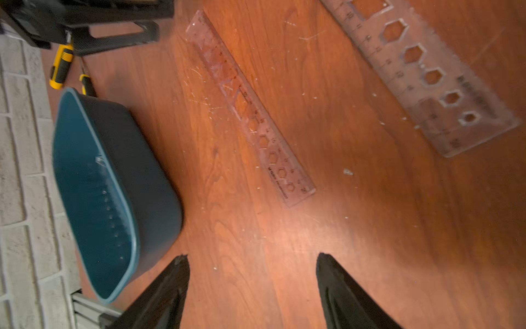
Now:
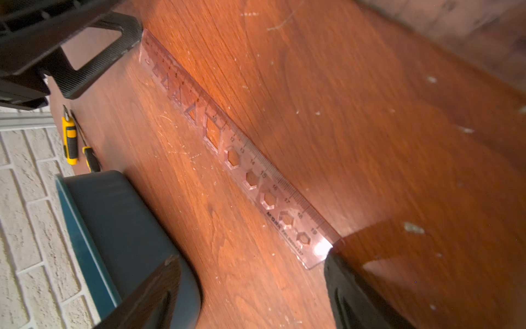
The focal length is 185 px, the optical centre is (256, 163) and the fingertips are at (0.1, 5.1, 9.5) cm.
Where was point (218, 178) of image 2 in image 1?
[230, 128]
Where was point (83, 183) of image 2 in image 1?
[97, 104]
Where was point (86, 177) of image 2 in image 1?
[98, 101]
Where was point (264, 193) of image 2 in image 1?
[269, 153]
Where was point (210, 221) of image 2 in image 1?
[212, 161]
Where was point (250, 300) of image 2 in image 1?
[228, 224]
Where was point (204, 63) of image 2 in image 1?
[246, 42]
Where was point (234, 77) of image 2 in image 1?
[267, 59]
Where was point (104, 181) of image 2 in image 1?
[113, 110]
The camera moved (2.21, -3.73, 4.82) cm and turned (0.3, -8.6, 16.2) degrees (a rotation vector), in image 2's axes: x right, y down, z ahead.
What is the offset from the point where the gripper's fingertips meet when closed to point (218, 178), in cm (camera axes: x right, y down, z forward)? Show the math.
Same point in image 1: (230, 128)
Lens distortion: small, but non-square pixels can throw off triangulation
Depth ~ 13.7 cm
Right of the camera = (x - centre x) * depth / focal length = (218 - 256) * 13.7 / 185 = -2.8 cm
Down from the camera = (y - centre y) * depth / focal length = (178 - 163) * 13.7 / 185 = 1.1 cm
From the fingertips = (right, down, depth) - fingertips = (-2.8, 1.1, 13.7) - (0.1, 5.1, 9.5) = (-2.9, -4.0, 4.2) cm
Between the fingers? no
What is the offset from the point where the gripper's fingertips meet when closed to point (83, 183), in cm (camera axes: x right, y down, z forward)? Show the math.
Same point in image 1: (97, 104)
Lens distortion: small
Corrected for the turn = (97, 104) rotated by (-0.3, 8.6, -16.2) degrees = (131, 149)
Disparity in x = 131 - 83 = 48 px
Pixels from centre = 131 - 256 = -125 px
Depth = (focal length * move right - pixels from centre * move ahead) / disparity = (185 * 2.21 - (-125) * 4.82) / 48 = (408.85 - (-602.5)) / 48 = 1011.35 / 48 = 21.1 cm
Right of the camera ~ -19.9 cm
Down from the camera ~ 2.1 cm
From the fingertips = (right, down, depth) - fingertips = (-19.9, 2.1, 21.1) - (0.1, 5.1, 9.5) = (-20.0, -3.0, 11.6) cm
Between the fingers? no
